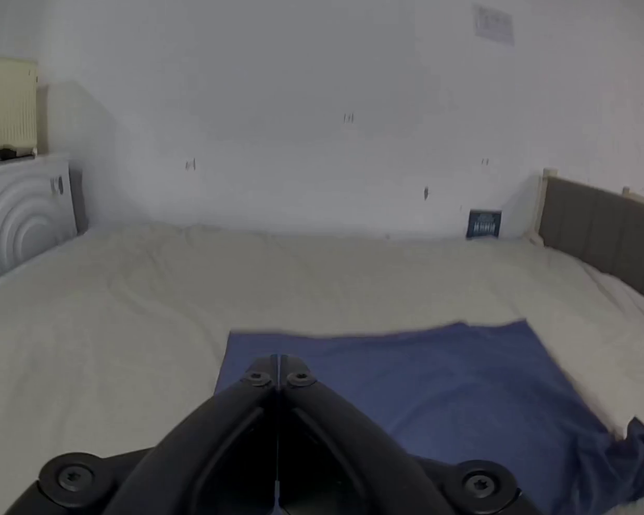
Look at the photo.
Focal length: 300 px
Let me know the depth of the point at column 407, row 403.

40.2 cm

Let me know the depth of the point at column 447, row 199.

117.4 cm

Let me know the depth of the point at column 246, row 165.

110.1 cm

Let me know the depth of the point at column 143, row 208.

115.5 cm

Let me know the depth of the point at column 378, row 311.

63.2 cm

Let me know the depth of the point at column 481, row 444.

32.5 cm

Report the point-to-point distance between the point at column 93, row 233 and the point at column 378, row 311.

106.9 cm

